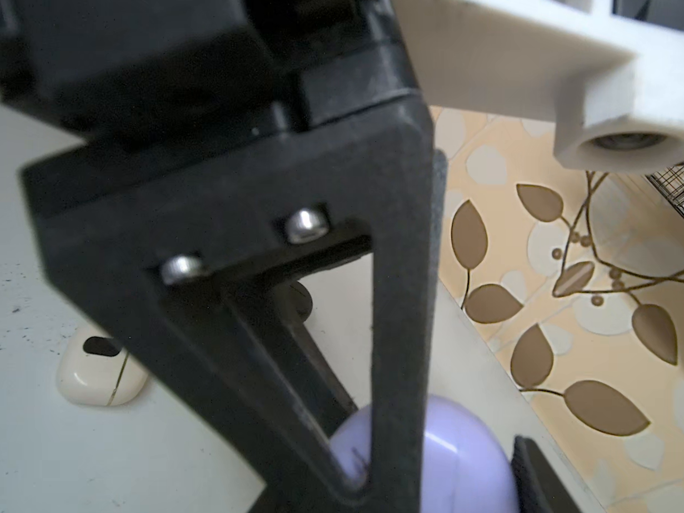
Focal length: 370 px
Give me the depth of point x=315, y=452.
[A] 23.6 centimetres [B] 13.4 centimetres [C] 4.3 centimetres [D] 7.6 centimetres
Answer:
D
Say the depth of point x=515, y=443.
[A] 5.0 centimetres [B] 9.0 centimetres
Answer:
B
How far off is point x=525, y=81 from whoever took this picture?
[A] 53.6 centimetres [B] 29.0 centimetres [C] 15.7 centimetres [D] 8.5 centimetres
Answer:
D
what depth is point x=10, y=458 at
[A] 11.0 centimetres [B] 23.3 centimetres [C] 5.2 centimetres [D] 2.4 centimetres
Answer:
B
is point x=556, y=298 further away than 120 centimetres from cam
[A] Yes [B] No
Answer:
B
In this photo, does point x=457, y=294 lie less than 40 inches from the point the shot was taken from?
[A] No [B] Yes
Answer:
B
